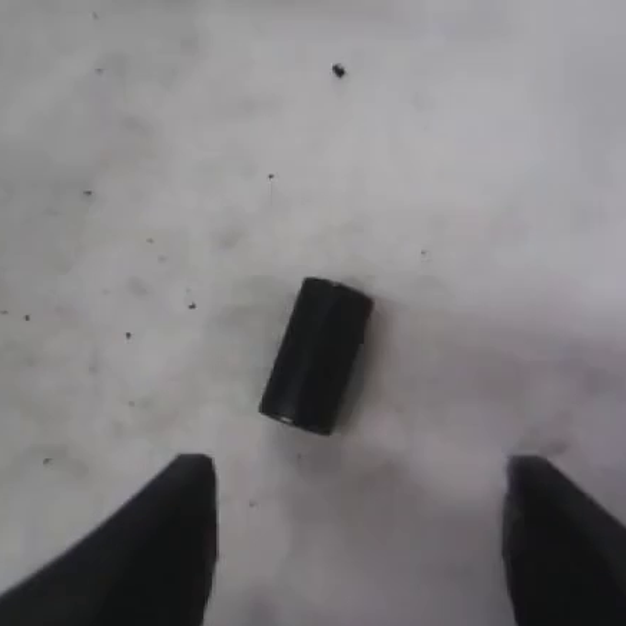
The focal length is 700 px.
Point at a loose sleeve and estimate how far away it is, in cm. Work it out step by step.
Pixel: (315, 355)
Endpoints: (294, 425), (342, 284)
Size in the image = √((342 − 294)² + (425 − 284)²) = 149 px
Real size ≈ 3.5 cm
Depth = focal length × real size / size in the image = 700 × 3.5 / 149 = 16.4 cm
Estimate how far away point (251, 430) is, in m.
0.173
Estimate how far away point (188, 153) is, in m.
0.186
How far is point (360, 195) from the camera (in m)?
0.186
